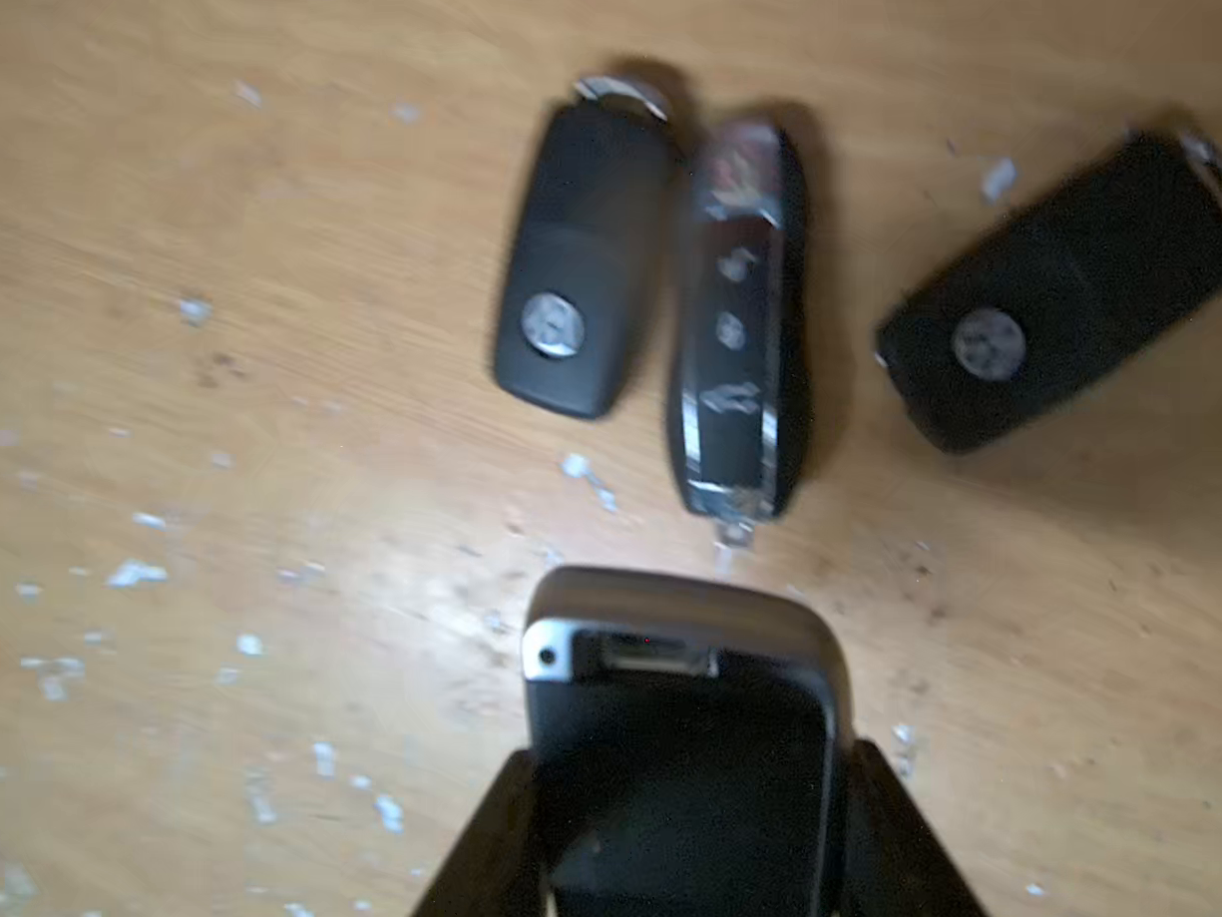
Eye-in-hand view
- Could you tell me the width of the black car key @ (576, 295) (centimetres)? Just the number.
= 3.1
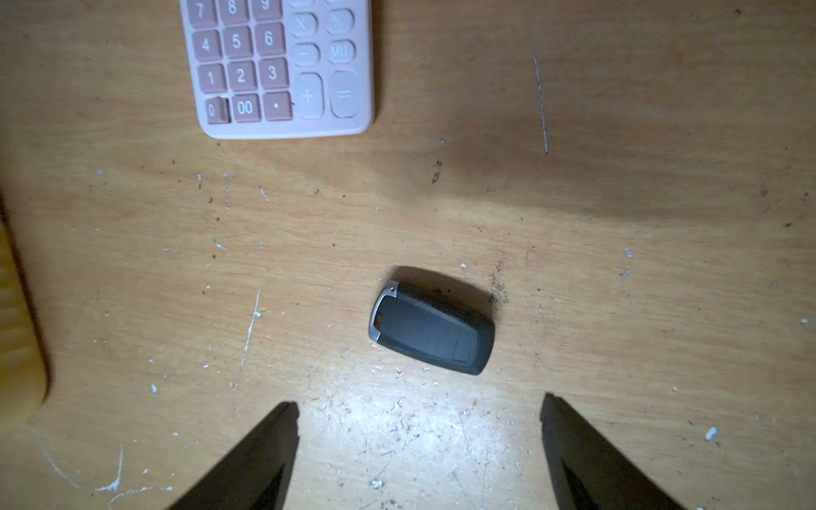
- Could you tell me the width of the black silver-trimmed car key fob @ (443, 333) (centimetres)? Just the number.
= 3.7
